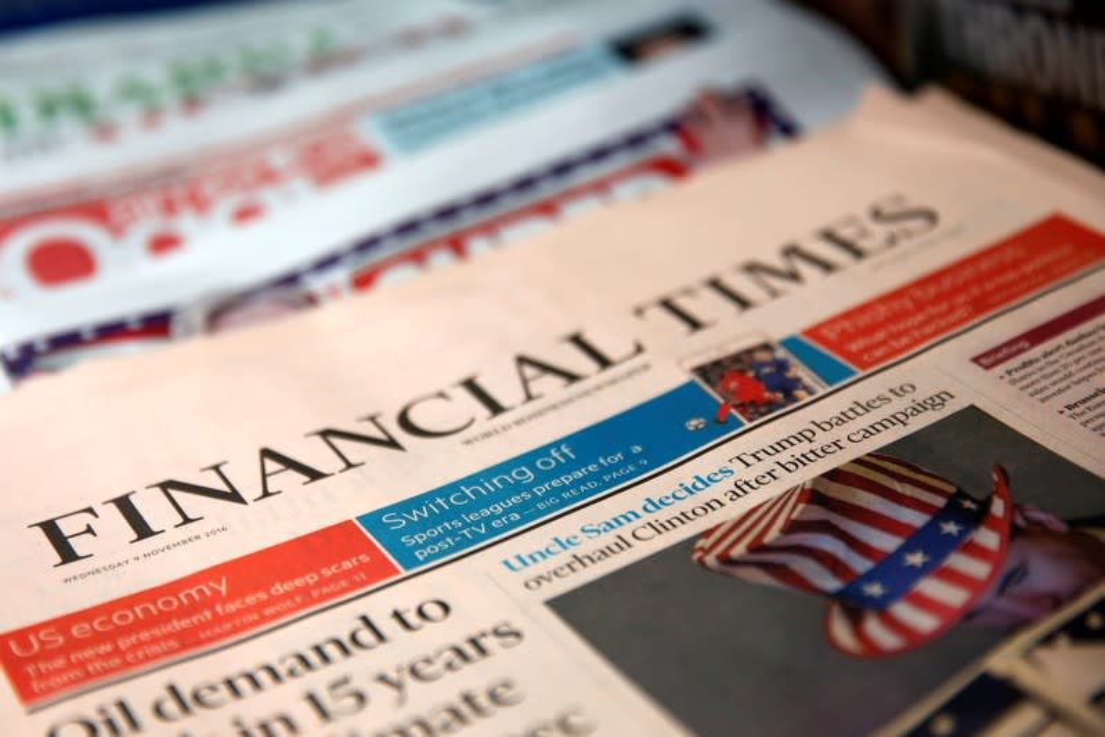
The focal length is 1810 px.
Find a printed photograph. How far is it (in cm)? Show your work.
Pixel: (753, 379)
Edges: (685, 365), (815, 386)
Span in the image = √((815 − 685)² + (386 − 365)²) = 132 px
True span ≈ 4.2 cm
Distance from the camera = focal length × true span / span in the image = 1810 × 4.2 / 132 = 57.6 cm
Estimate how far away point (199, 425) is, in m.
0.587
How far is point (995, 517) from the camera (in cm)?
51.5
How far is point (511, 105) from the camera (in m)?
0.742
